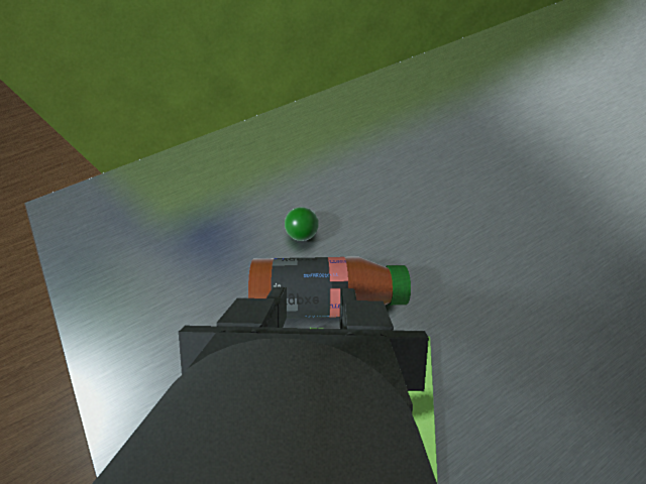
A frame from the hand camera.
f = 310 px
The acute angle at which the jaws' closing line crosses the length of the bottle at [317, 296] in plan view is 4 degrees.
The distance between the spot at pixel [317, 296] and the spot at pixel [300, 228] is 61 millimeters.
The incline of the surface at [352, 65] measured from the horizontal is 90 degrees.
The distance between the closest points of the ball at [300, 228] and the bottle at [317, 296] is 20 millimeters.
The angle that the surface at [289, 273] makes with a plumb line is 77 degrees.
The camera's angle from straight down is 22 degrees.
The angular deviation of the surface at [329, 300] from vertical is 50 degrees.
